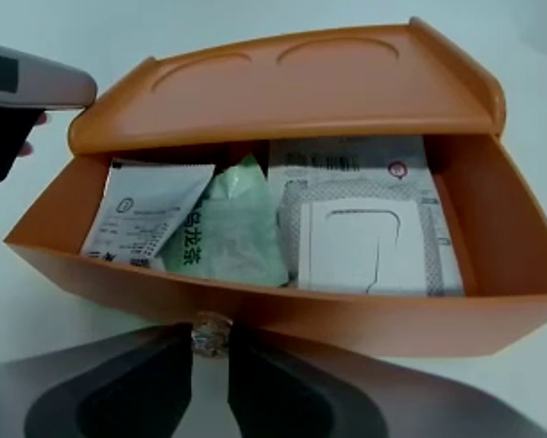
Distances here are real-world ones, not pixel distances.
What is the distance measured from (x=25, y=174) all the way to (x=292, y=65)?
0.371 metres

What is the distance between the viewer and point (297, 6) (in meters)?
0.369

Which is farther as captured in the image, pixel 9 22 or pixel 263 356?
pixel 9 22

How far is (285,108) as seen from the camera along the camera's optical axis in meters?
0.128

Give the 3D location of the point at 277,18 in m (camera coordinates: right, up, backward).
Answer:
(0.020, 0.332, -0.386)

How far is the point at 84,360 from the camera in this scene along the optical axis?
0.066 m

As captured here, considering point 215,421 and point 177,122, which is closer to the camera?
point 215,421

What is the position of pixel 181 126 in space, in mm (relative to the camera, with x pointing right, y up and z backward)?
(-48, 50, -132)

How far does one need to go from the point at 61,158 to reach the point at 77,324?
0.852ft

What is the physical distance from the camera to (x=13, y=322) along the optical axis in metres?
0.139

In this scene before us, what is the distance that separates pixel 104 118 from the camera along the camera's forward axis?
0.521 feet

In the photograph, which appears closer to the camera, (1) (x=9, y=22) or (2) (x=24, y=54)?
(2) (x=24, y=54)

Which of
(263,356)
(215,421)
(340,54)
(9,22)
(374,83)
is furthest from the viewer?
(9,22)

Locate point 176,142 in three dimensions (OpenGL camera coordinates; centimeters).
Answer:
(-5.0, 4.0, -13.0)

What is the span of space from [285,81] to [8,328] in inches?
10.30

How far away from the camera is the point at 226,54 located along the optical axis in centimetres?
20.0

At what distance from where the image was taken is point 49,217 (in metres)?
0.129

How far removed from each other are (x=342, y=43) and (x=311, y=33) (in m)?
0.032

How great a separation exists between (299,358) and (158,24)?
54.8 centimetres

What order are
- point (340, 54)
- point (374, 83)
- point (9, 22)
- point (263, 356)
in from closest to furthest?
point (263, 356) → point (374, 83) → point (340, 54) → point (9, 22)

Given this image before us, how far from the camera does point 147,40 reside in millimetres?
413

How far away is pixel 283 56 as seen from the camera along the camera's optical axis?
0.178 metres

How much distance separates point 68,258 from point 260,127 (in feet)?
0.359
